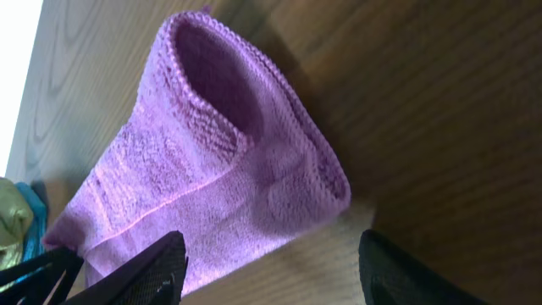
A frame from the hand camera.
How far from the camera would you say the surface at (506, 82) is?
It's roughly 73 millimeters from the lens.
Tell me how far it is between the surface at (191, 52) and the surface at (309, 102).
Approximately 54 millimeters.
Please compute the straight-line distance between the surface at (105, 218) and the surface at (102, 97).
Approximately 106 millimeters.
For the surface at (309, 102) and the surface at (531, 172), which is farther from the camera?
The surface at (309, 102), it's more distant.
